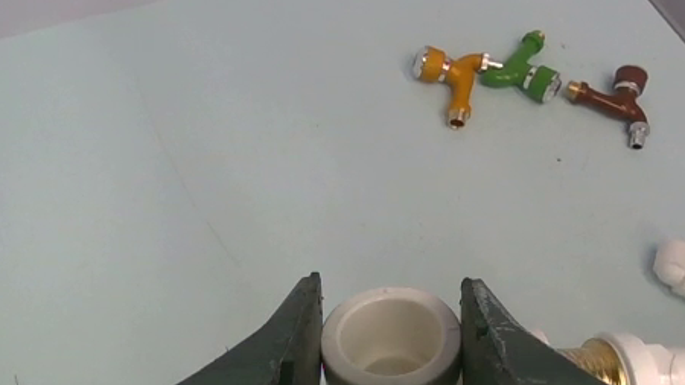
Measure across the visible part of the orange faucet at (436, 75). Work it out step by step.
True span ≈ 7.1 cm
Edge pixels: (414, 65), (471, 92)
Apparent span = √((471 − 414)² + (92 − 65)²) = 63 px
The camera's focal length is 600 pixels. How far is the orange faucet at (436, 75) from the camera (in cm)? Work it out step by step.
Depth = focal length × true span ÷ apparent span = 600 × 7.1 ÷ 63 = 67.6 cm
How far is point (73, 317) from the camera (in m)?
0.53
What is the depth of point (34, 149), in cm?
59.5
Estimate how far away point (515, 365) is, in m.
0.09
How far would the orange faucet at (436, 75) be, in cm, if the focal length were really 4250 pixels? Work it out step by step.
Depth = focal length × true span ÷ apparent span = 4250 × 7.1 ÷ 63 = 479.0 cm
